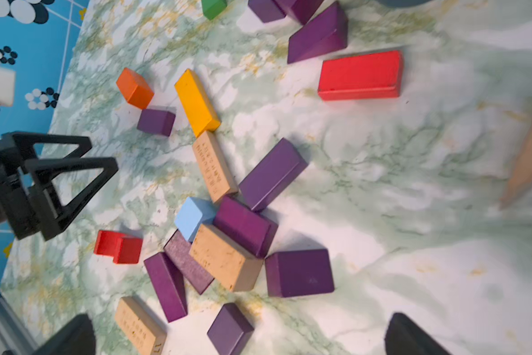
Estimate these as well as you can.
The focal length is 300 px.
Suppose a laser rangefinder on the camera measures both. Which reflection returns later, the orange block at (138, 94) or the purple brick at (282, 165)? the orange block
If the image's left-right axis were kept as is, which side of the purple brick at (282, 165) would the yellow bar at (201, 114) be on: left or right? left
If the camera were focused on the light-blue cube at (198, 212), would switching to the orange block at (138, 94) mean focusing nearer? no
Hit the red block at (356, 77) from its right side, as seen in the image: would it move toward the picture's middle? yes
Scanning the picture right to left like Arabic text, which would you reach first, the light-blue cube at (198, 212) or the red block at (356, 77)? the red block
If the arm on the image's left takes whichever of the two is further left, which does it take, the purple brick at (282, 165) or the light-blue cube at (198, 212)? the light-blue cube
